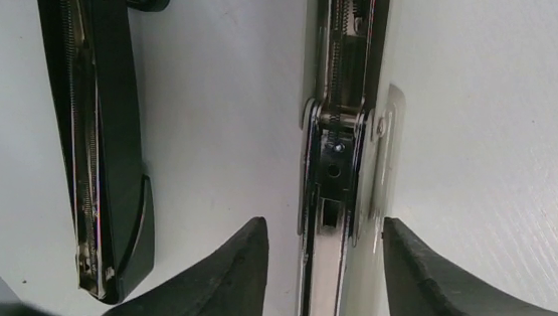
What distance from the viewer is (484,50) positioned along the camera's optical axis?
0.127 metres

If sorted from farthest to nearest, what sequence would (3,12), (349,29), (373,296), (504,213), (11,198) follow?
(11,198) → (3,12) → (373,296) → (504,213) → (349,29)

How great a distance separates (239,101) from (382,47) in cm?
6.7

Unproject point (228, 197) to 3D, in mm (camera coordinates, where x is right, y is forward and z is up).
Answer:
(-21, 190, -17)

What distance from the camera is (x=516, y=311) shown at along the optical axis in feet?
0.213

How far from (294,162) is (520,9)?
3.65 inches

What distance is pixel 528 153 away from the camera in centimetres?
13.2

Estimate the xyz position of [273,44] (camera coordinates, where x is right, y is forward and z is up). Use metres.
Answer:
(-0.001, 0.155, 0.039)

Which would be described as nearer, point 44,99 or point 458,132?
point 458,132

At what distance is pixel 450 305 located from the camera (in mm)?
71

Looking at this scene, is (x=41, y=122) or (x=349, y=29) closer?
(x=349, y=29)

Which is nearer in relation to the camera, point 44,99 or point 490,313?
point 490,313

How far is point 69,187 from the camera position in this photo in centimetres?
18.5

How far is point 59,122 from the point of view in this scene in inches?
6.78

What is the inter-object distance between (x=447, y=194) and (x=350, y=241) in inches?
1.55

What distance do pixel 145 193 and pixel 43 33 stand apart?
2.93 inches

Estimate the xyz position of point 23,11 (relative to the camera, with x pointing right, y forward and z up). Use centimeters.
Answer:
(-10.5, 19.6, 6.0)

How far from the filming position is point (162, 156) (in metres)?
0.196

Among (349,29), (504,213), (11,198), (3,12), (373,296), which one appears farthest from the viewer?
(11,198)

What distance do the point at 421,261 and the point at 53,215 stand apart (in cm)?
21.1

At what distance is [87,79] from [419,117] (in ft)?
0.377

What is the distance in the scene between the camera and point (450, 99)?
136mm

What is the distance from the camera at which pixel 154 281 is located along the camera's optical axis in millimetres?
232
